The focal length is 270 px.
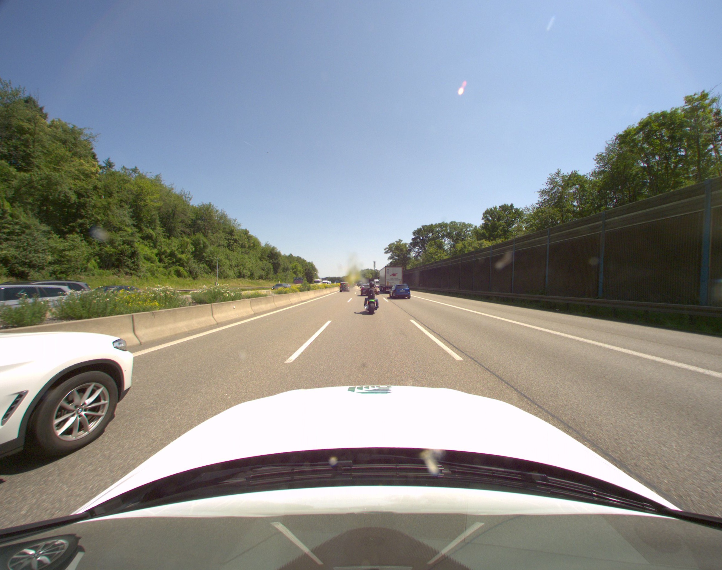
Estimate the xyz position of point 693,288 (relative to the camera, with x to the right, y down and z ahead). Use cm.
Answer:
(1167, 19, 963)

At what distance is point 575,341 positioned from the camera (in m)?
6.82

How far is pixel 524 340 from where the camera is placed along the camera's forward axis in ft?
23.0

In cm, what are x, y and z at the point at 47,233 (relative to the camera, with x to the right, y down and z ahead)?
(-3303, -514, 2798)

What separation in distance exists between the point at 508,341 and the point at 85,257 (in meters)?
43.5

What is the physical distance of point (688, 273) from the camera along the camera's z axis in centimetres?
978

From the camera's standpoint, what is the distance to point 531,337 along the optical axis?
24.2 ft

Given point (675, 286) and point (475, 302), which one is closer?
point (675, 286)

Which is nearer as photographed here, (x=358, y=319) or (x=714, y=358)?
(x=714, y=358)

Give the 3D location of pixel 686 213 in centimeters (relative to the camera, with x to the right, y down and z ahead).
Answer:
(1176, -254, 992)

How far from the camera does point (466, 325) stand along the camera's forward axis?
952 cm

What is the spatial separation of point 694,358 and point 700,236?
7.57 meters

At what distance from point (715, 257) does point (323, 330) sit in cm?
1331

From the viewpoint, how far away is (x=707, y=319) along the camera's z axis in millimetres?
8719

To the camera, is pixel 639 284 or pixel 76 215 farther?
pixel 76 215

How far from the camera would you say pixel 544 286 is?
17278 millimetres

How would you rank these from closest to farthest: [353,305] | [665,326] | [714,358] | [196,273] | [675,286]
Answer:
[714,358] → [665,326] → [675,286] → [353,305] → [196,273]

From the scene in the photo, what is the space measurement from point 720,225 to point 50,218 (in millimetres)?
56429

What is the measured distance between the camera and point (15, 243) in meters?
25.8

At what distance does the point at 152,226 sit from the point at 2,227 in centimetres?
2718

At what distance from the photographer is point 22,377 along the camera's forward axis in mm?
2133

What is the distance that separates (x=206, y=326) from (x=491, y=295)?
71.4 ft

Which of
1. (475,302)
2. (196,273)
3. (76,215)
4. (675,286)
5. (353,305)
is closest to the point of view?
(675,286)
